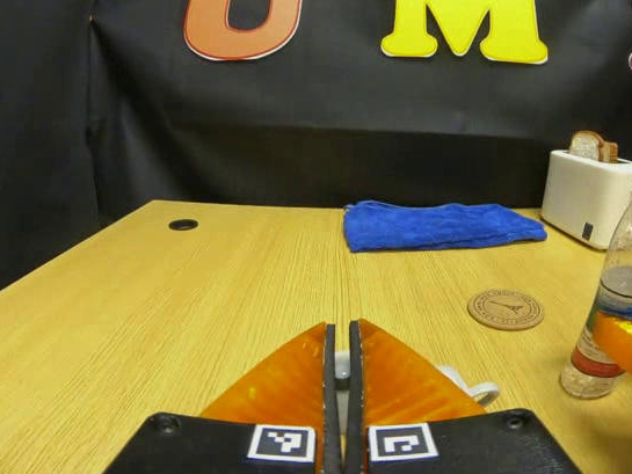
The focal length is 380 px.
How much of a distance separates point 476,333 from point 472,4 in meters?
0.67

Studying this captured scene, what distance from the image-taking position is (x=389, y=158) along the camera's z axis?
0.68m

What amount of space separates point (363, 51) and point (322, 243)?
0.42 meters

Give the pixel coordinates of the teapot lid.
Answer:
(340,366)

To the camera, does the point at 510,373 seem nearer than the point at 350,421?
No

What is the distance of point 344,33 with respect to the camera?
61.7 cm

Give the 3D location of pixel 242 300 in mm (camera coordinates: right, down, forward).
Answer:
(-82, 83, 406)

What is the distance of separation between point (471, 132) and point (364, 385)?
25.78 inches

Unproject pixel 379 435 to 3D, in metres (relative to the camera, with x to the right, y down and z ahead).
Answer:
(0.013, 0.054, 0.075)

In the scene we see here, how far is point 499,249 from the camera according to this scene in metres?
0.53

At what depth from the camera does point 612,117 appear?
0.56 meters

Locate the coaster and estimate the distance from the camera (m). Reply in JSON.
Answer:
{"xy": [506, 307], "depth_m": 0.372}

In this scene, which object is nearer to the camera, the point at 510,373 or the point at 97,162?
the point at 510,373

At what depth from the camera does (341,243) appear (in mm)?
572

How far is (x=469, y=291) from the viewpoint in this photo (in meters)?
0.42

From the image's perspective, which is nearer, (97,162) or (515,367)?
(515,367)

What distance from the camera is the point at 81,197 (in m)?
0.74

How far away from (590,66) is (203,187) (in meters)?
0.89

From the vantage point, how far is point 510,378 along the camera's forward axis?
268mm
